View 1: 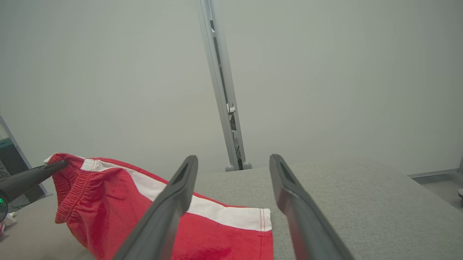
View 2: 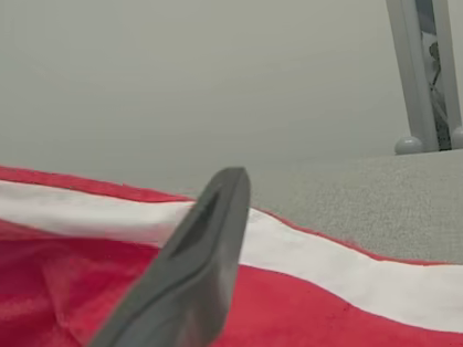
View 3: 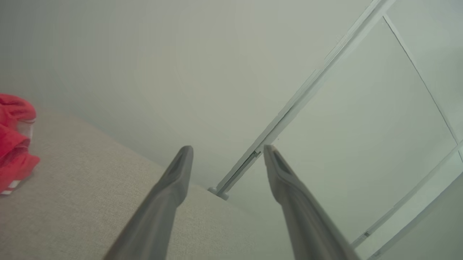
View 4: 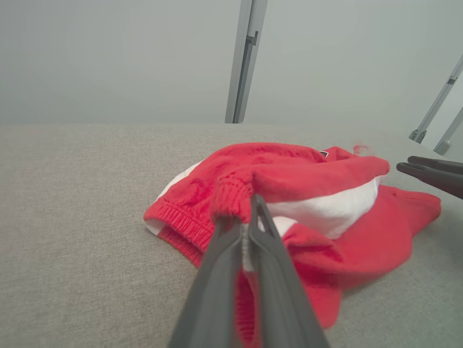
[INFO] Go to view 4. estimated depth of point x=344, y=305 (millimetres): 179
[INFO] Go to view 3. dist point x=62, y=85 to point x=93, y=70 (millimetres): 114
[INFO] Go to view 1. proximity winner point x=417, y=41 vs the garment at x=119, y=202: garment at x=119, y=202
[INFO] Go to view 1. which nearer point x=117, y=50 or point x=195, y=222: point x=195, y=222
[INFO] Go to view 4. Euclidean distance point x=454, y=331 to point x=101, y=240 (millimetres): 295
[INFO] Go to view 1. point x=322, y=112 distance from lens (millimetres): 679
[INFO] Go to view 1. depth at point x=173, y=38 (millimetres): 630
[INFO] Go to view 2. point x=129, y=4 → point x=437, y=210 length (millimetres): 529
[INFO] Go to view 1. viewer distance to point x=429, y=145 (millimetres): 674
